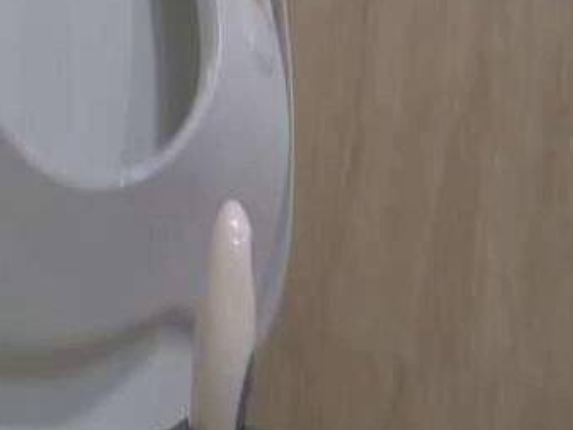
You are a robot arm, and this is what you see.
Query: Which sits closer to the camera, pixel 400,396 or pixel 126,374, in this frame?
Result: pixel 126,374
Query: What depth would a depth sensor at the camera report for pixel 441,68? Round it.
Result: about 73 cm
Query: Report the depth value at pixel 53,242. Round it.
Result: about 28 cm
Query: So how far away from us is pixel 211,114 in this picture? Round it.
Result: about 37 cm
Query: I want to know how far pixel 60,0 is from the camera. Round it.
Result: about 36 cm
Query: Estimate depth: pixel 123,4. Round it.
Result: about 40 cm
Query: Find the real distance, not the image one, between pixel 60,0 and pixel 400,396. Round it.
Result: about 50 cm
